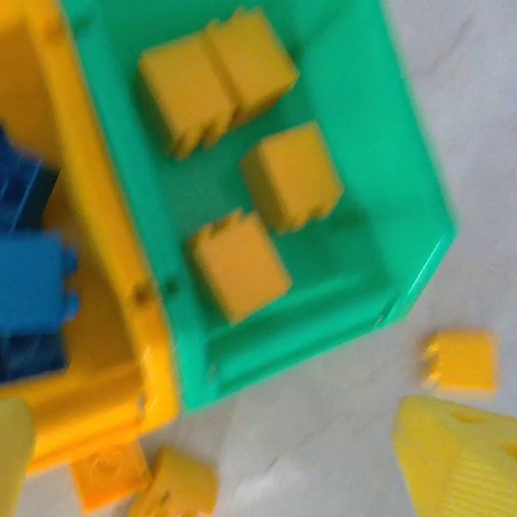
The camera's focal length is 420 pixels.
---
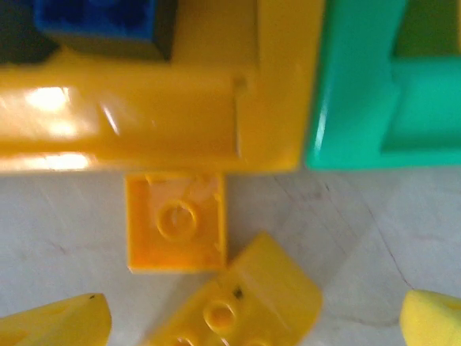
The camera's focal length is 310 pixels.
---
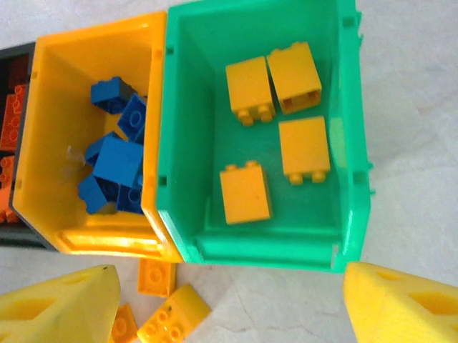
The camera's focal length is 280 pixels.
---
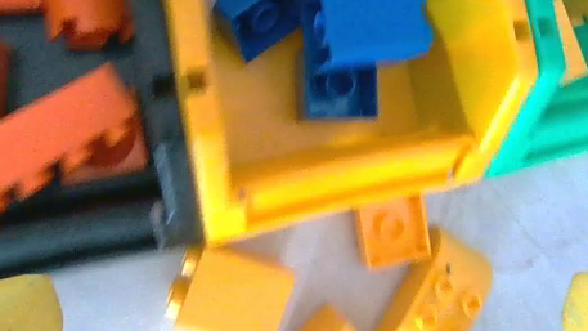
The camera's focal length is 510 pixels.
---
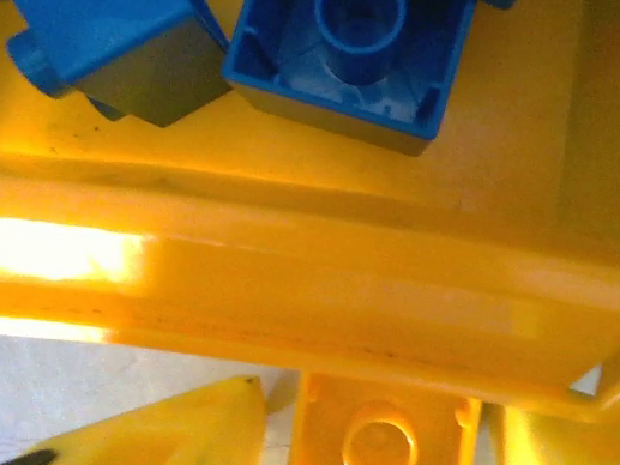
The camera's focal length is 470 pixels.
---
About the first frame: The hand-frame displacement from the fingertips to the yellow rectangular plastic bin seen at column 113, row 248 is 3 cm to the left, 2 cm up and 5 cm forward.
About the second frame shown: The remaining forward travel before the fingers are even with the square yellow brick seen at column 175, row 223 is 2 cm.
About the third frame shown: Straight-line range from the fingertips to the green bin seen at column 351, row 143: 10 cm.
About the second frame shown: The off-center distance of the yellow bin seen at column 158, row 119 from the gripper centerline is 2 cm to the left.
